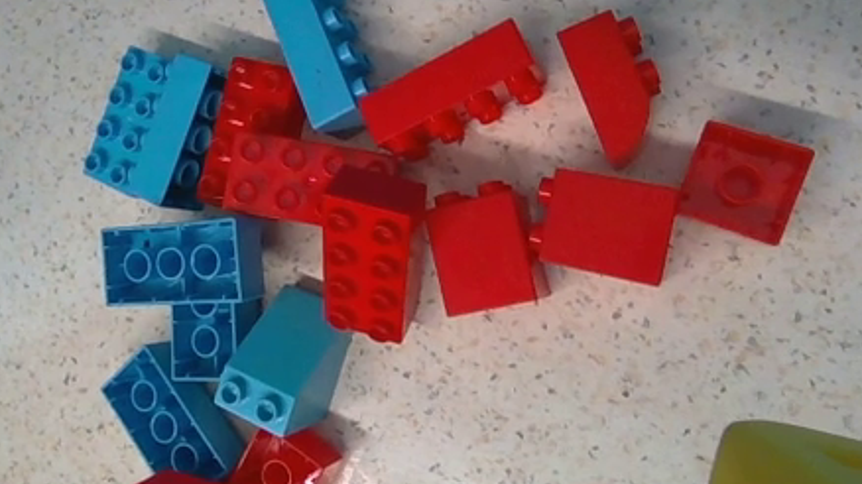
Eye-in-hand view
> State whether the red lego at (422, 107) lies to the right or left of the long blue brick at (199, 260) as seen in the image.
right
> To land on the long blue brick at (199, 260), should the red lego at (422, 107) move up or down on screen?
down
